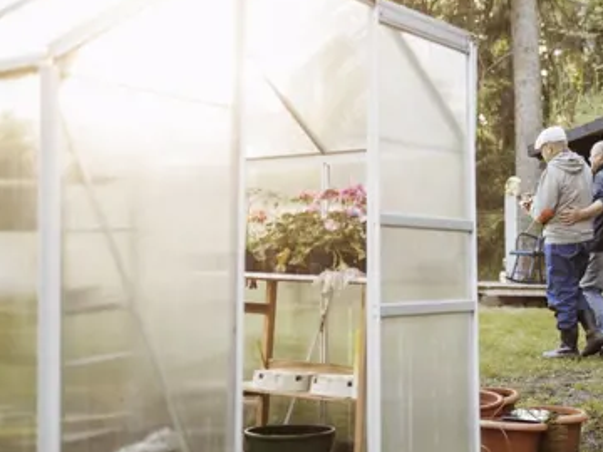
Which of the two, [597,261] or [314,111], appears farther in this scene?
[597,261]

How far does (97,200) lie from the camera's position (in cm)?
334

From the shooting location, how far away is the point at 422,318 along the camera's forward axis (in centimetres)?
476

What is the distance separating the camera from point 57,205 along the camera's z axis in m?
3.16

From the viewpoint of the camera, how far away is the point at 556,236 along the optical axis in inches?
337

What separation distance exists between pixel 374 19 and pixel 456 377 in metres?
1.65

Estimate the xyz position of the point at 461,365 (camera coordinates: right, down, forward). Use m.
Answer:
(0.73, 0.64, 5.02)

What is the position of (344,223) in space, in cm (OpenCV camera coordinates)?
(20, -1, 506)

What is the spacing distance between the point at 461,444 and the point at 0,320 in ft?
7.97

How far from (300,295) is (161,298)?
2.31 meters

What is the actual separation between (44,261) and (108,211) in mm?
302

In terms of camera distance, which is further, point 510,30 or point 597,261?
point 510,30

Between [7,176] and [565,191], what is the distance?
6.01 m

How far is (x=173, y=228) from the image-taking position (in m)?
3.63

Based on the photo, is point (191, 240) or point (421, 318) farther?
point (421, 318)

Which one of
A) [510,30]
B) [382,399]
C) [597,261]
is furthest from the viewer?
[510,30]

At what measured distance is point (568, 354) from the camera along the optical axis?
29.3ft

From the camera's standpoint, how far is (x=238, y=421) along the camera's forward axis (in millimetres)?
3825

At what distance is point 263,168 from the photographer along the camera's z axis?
6219 millimetres

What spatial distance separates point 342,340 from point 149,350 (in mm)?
2301

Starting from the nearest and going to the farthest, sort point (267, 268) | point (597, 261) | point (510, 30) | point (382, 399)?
point (382, 399), point (267, 268), point (597, 261), point (510, 30)

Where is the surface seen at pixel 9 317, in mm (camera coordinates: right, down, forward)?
(-836, 261, 3259)

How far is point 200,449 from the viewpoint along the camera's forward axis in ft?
12.1
